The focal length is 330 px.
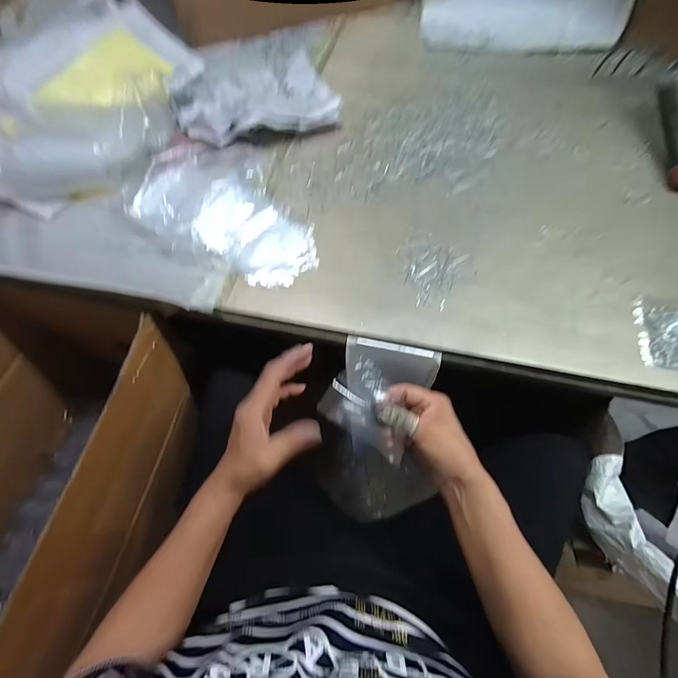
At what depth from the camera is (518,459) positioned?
0.521 metres

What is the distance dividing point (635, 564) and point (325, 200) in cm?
63.8

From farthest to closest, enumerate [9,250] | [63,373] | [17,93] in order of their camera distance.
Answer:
[63,373]
[17,93]
[9,250]

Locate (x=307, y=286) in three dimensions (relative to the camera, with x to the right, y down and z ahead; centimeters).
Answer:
(-4.3, -7.1, 45.2)

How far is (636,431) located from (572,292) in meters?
0.314

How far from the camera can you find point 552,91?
623mm

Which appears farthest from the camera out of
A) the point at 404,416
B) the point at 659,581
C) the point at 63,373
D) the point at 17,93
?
the point at 63,373

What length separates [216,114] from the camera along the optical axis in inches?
22.54

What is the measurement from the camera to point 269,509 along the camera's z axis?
41.9 centimetres

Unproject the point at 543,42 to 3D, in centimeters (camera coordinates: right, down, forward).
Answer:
(43.1, -62.4, 69.7)

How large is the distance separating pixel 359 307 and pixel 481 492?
0.813 ft

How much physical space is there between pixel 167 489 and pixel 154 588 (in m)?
0.266

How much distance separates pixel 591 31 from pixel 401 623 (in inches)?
41.26

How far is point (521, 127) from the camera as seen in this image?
0.575 meters

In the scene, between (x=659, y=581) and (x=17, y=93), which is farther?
(x=17, y=93)

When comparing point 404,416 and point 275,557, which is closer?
point 404,416

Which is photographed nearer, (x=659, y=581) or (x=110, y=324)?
(x=659, y=581)

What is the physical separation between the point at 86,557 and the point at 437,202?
2.182ft

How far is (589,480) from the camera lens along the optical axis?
0.474 metres

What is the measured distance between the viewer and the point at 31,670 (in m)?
0.350

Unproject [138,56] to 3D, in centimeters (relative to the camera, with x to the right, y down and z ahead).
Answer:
(-37.0, -52.1, 61.2)

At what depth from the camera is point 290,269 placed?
46.1 cm

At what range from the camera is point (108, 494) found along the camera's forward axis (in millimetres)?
424
